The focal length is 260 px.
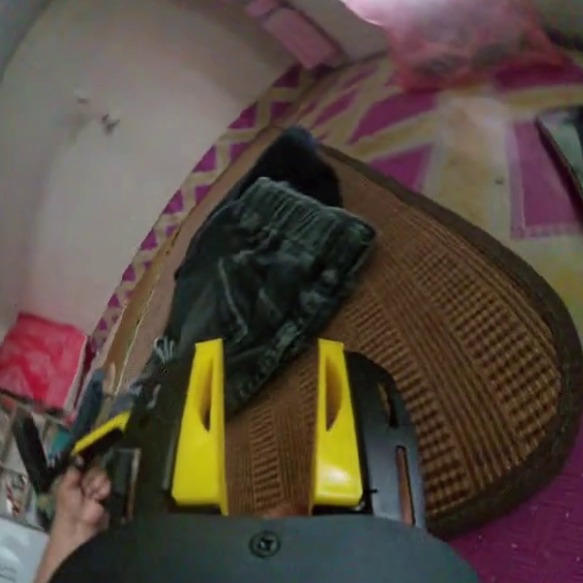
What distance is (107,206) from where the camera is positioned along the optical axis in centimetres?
200.1

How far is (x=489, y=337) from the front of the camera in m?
0.169

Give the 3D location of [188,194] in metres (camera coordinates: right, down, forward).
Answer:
(-0.836, -0.838, 2.057)

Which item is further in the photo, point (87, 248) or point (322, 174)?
point (87, 248)

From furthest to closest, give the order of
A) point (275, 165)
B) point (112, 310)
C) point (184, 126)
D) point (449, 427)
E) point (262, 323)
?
point (112, 310), point (184, 126), point (275, 165), point (262, 323), point (449, 427)

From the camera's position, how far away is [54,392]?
2.057 meters

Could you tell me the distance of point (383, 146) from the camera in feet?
1.527

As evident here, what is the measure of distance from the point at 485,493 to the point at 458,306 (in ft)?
0.486

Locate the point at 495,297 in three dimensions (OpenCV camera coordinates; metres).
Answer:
(0.168, -0.003, 0.181)

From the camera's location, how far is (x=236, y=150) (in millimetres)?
1912

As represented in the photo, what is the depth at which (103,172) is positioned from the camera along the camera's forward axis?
6.004 ft

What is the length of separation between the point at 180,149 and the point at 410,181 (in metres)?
2.091

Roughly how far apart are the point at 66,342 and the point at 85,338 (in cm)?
26.3

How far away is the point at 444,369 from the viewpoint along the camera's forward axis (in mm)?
183

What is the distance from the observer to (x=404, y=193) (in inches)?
13.12

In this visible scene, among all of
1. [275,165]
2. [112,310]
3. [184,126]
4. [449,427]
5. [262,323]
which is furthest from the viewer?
[112,310]

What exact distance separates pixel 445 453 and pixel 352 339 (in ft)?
0.472

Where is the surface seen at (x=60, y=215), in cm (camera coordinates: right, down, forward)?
(-217.9, -85.4, 190.9)

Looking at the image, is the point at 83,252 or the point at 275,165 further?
the point at 83,252

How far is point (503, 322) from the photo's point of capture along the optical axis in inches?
6.55

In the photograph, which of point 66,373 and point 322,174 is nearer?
point 322,174

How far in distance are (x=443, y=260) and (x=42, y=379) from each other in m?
3.616

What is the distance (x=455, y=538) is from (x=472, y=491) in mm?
37
